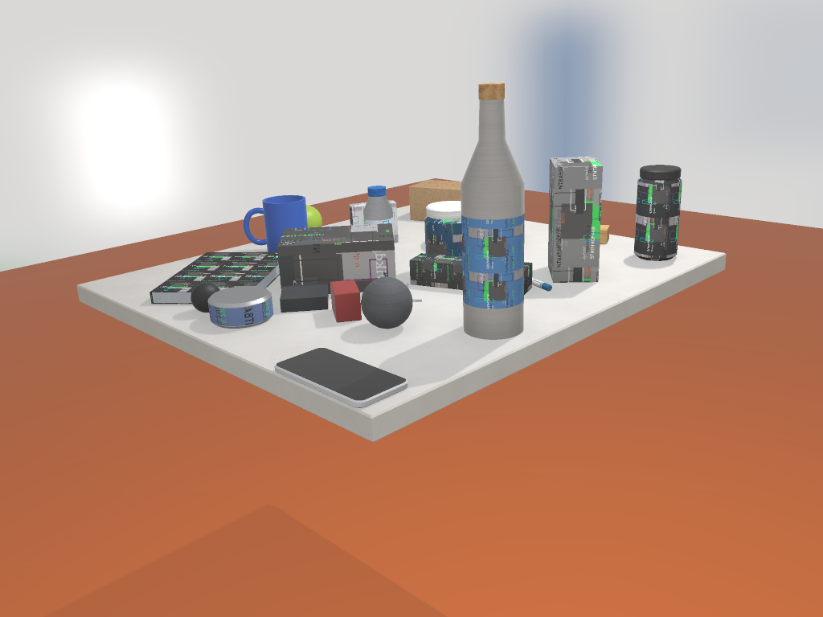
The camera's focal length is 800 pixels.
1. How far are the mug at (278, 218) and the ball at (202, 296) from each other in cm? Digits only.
30
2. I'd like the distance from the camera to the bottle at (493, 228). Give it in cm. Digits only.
93
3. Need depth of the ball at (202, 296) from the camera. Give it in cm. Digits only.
109
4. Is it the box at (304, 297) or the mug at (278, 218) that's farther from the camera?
mug
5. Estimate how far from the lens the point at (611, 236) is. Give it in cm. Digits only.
143
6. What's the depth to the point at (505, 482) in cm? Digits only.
242
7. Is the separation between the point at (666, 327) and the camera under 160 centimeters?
No
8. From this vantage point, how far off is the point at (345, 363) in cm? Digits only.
90
